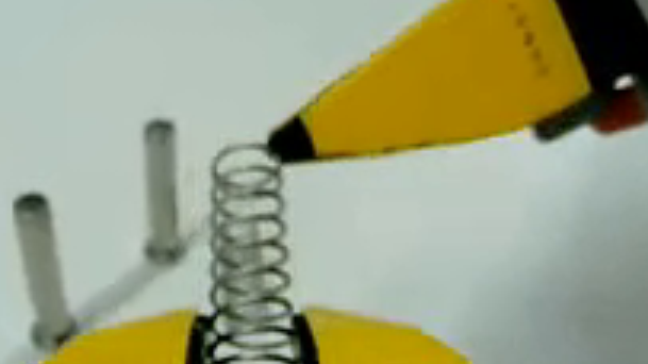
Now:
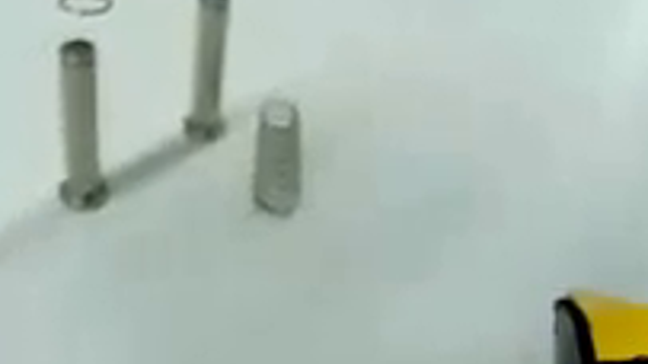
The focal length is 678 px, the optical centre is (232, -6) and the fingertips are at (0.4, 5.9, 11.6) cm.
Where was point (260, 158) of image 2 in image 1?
[219, 271]
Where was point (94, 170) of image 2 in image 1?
[62, 311]
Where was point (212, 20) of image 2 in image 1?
[159, 150]
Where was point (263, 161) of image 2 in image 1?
[225, 274]
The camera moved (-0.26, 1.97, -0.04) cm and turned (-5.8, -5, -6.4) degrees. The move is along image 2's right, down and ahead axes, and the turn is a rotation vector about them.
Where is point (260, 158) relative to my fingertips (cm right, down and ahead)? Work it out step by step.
Same point in image 1: (219, 271)
Lens distortion: too large to triangulate
Depth: about 24.1 cm
Right of the camera = (x - centre x) * depth / focal length = (260 - 232) * 24.1 / 678 = 1.0 cm
Down from the camera = (y - centre y) * depth / focal length = (158 - (-6)) * 24.1 / 678 = 5.8 cm
From the fingertips = (right, down, depth) - fingertips = (1.0, 5.8, 24.1) - (0.4, 5.9, 11.6) = (0.6, -0.1, 12.5) cm
Would the fingertips close on that exact spot? no
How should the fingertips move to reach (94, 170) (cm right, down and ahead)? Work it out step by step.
Same point in image 1: (62, 311)
Lens distortion: too large to triangulate
Depth: about 21.4 cm
Right of the camera: about -4.5 cm
Down from the camera: about 5.8 cm
From the fingertips = (right, down, depth) - fingertips = (-4.5, 5.8, 21.4) - (0.4, 5.9, 11.6) = (-4.9, -0.1, 9.8) cm
Would the fingertips close on that exact spot? no
